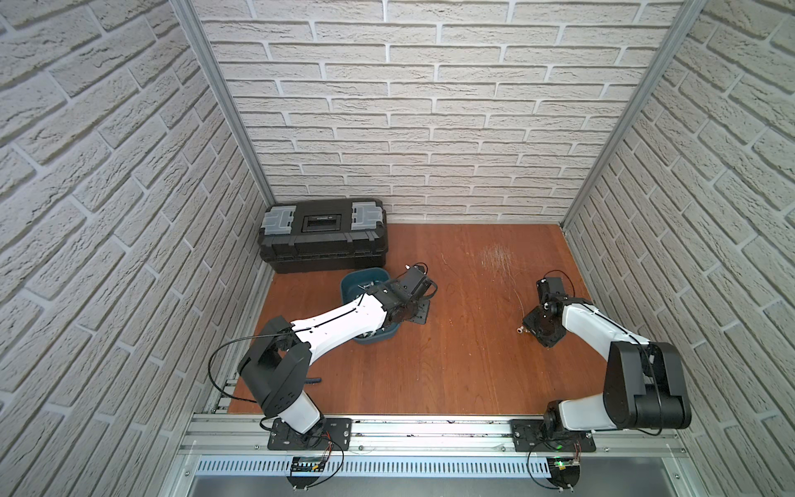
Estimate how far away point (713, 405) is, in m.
0.666
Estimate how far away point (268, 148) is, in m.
1.014
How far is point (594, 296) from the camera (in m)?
1.076
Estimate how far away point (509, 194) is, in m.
1.163
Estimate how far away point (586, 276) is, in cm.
113.1
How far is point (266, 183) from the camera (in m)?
1.098
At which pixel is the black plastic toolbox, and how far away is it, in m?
(318, 235), 0.948 m
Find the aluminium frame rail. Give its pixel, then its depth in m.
(374, 435), 0.769 m
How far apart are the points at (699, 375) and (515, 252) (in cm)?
59.2
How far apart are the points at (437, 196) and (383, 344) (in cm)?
59.5
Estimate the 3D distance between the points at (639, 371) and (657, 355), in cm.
6.2
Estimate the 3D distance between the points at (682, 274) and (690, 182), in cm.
22.2
